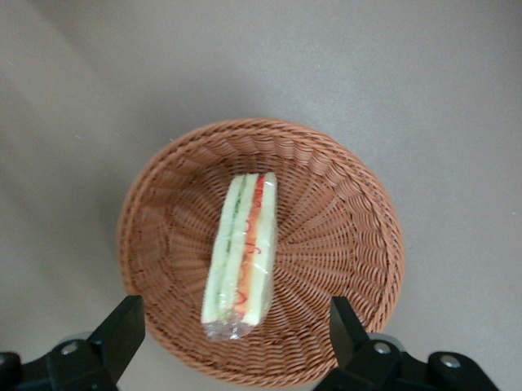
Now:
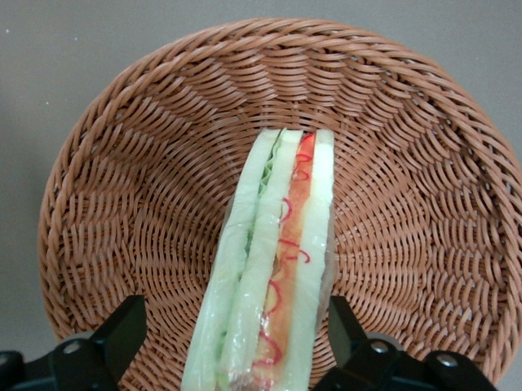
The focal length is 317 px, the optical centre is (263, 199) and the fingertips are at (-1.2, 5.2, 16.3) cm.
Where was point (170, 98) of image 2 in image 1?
[178, 168]
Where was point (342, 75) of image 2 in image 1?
[273, 141]
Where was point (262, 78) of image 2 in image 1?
[229, 148]
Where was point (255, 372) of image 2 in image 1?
[235, 308]
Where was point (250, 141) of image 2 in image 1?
[229, 183]
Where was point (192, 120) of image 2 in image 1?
[193, 175]
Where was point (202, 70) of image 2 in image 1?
[194, 152]
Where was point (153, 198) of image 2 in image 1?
[177, 223]
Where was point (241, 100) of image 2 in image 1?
[220, 159]
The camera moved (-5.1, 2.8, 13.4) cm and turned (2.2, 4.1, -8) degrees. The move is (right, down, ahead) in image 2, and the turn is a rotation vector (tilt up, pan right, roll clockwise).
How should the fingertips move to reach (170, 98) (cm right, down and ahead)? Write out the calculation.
Match in image 1: (178, 168)
Lens distortion: small
Corrected for the turn = (178, 168) rotated by (-2.2, -4.1, 8) degrees = (158, 166)
Shift in y = 166 - 98 = 68 px
Pixels from centre = 166 - 199 = -33 px
Depth = (focal length * move down - pixels from centre * move ahead) / shift = (317 * 2.8 - (-33) * 13.4) / 68 = (887.6 - (-442.2)) / 68 = 1329.8 / 68 = 19.6 cm
Right of the camera = (x - centre x) * depth / focal length = (170 - 263) * 19.6 / 317 = -5.8 cm
Down from the camera = (y - centre y) * depth / focal length = (98 - 199) * 19.6 / 317 = -6.2 cm
Offset = (right, down, depth) - fingertips = (-5.8, -6.2, 19.6) - (-1.2, 5.2, 16.3) = (-4.6, -11.4, 3.3) cm
Between the fingers? no
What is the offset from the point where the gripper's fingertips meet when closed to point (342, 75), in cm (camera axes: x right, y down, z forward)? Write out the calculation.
Match in image 1: (273, 141)
Lens distortion: small
Corrected for the turn = (273, 141) rotated by (-2.2, -4.1, 8) degrees = (257, 154)
Shift in x = 257 - 342 = -85 px
Pixels from centre = 257 - 263 = -6 px
Depth = (focal length * move right - pixels from centre * move ahead) / shift = (317 * (-5.1) - (-6) * 13.4) / (-85) = (-1616.7 - (-80.4)) / (-85) = -1536.3 / (-85) = 18.1 cm
Right of the camera = (x - centre x) * depth / focal length = (342 - 263) * 18.1 / 317 = 4.5 cm
Down from the camera = (y - centre y) * depth / focal length = (75 - 199) * 18.1 / 317 = -7.1 cm
Offset = (right, down, depth) - fingertips = (4.5, -7.1, 18.1) - (-1.2, 5.2, 16.3) = (5.7, -12.3, 1.8) cm
Between the fingers? no
